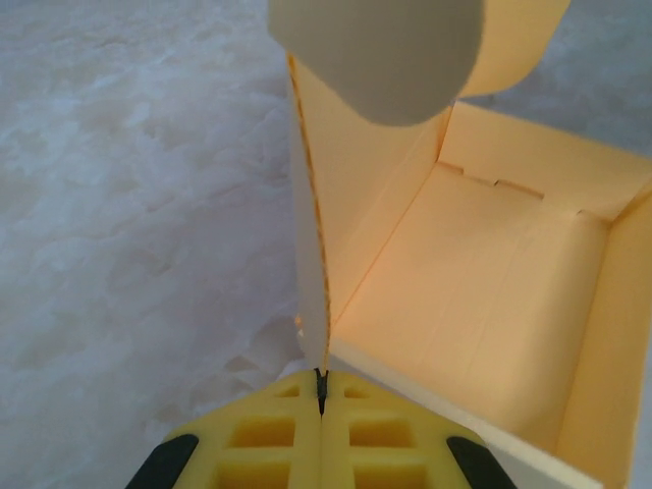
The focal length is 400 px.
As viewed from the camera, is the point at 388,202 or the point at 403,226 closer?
the point at 388,202

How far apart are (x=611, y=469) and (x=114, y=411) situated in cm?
19.2

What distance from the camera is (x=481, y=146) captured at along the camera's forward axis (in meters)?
0.22

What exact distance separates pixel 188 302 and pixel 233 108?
14.8cm

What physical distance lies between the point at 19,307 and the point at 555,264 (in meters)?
0.28

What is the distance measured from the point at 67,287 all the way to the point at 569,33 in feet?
1.28

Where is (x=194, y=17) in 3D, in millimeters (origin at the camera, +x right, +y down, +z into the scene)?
(-110, -203, 350)

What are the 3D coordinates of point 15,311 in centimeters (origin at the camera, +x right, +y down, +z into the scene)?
(-16.0, 3.3, 20.9)

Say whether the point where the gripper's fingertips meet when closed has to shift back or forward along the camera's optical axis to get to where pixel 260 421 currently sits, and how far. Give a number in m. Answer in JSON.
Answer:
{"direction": "back", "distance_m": 0.023}

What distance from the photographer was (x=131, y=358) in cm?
19.2

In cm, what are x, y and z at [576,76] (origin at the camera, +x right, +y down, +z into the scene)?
(18.1, -12.0, 27.9)

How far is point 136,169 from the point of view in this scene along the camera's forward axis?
0.844 ft

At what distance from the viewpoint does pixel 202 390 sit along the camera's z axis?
182mm

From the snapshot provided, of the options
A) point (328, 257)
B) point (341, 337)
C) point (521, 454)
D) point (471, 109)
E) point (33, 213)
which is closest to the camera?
point (521, 454)

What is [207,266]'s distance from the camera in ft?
0.71

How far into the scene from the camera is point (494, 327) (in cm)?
18.3

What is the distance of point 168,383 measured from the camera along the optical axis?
7.26 inches

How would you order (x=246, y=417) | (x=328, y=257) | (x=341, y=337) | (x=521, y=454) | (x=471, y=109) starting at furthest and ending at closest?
(x=471, y=109), (x=341, y=337), (x=328, y=257), (x=521, y=454), (x=246, y=417)

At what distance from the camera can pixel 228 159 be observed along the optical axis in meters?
0.26

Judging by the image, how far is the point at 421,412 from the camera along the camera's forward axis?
7.1cm

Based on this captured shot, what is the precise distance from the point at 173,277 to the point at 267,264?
51 millimetres

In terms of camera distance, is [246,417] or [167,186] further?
[167,186]

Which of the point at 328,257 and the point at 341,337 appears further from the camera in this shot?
the point at 341,337

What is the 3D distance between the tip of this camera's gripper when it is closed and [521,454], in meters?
0.07

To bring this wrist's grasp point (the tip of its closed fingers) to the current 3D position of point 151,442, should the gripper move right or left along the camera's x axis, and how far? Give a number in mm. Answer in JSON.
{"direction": "left", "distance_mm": 73}

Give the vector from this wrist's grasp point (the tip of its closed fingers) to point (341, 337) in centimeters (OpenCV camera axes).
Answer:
(1.0, 0.7, 9.1)

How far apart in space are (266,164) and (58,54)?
0.23m
